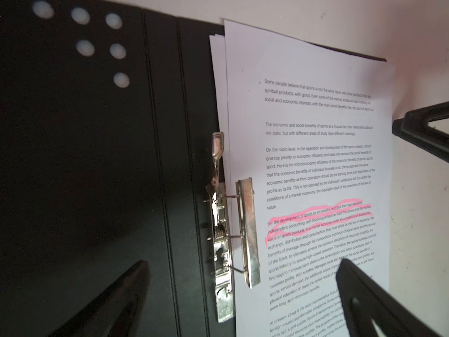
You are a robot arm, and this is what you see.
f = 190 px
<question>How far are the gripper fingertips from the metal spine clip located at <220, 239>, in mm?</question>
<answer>roughly 46 millimeters</answer>
